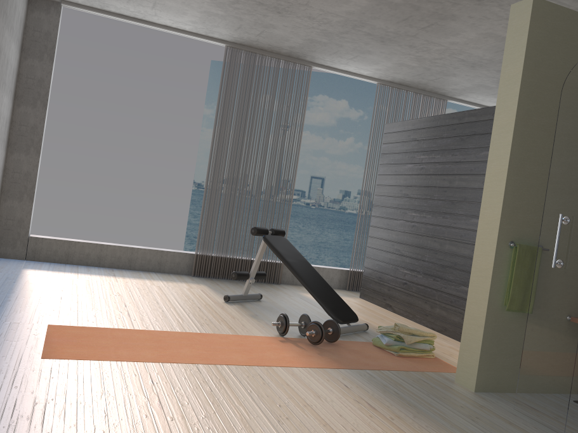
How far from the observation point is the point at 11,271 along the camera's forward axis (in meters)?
5.33

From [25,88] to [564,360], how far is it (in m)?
5.56

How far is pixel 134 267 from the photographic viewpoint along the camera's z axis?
21.1 feet

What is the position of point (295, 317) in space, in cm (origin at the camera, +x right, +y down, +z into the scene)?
(6, 91, 506)

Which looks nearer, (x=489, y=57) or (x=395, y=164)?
(x=489, y=57)

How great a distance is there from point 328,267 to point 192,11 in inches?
140

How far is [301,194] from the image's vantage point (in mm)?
36465

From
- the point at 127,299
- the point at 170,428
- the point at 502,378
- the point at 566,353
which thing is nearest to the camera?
the point at 170,428

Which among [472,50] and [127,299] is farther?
[472,50]

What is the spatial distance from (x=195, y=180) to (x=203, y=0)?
32.8 metres

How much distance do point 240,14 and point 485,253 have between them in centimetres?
337

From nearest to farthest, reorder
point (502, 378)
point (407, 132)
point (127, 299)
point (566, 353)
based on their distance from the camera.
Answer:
point (566, 353) → point (502, 378) → point (127, 299) → point (407, 132)

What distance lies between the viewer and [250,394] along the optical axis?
2.91 m

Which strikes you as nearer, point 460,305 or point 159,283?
point 460,305

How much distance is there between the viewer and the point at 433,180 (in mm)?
5734

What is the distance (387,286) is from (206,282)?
203cm

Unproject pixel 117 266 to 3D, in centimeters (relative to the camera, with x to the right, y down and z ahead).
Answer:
(-193, 56, 636)

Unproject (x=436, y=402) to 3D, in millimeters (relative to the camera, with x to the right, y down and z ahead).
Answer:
(840, 1064, 3216)

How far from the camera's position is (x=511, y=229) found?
355 cm

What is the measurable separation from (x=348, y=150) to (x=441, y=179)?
30708mm

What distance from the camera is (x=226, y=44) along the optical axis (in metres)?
6.49

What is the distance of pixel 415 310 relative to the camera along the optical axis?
18.8 feet

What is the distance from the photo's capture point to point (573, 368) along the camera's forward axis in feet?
9.55
